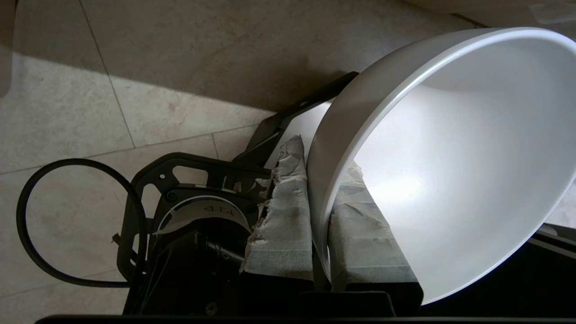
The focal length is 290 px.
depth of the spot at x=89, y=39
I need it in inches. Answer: 23 in.
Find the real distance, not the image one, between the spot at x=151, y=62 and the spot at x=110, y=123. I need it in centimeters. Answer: 17 cm.
